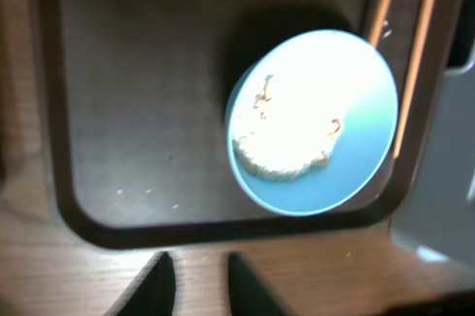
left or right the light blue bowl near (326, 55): right
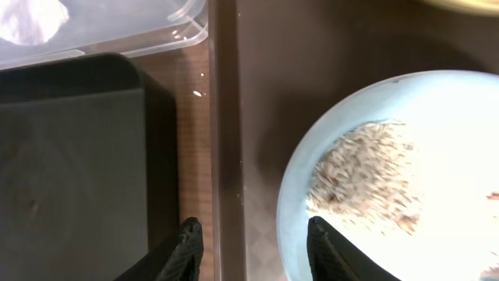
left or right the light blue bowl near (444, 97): right
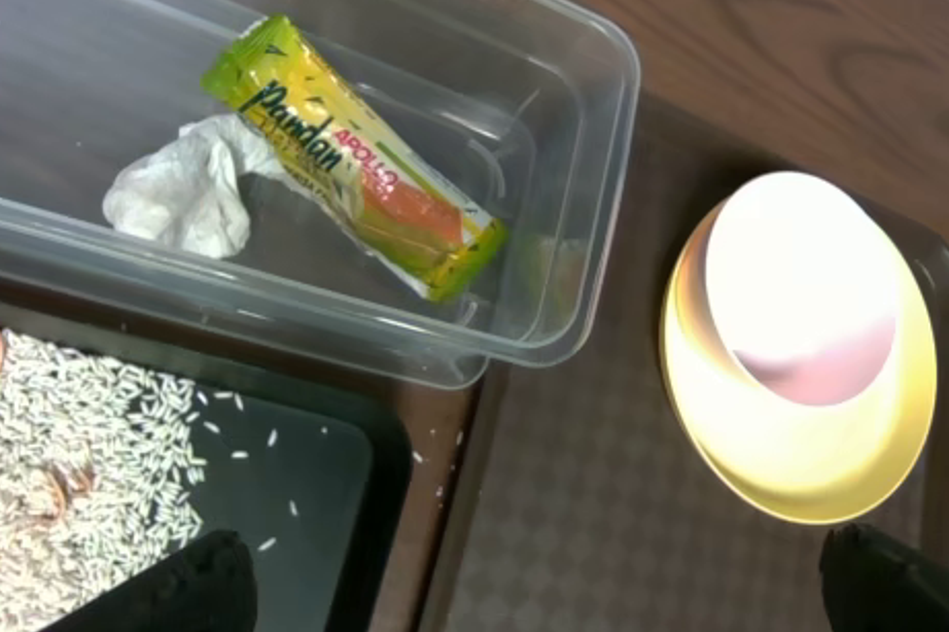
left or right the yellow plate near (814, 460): right
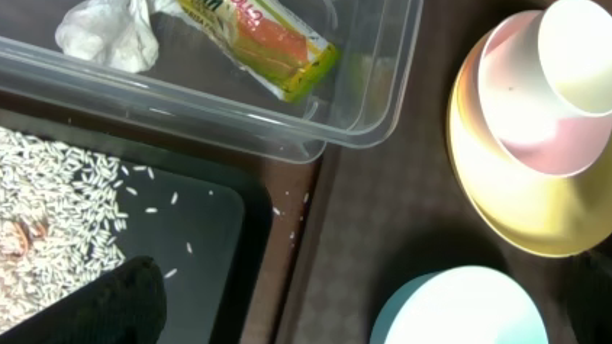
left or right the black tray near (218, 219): left
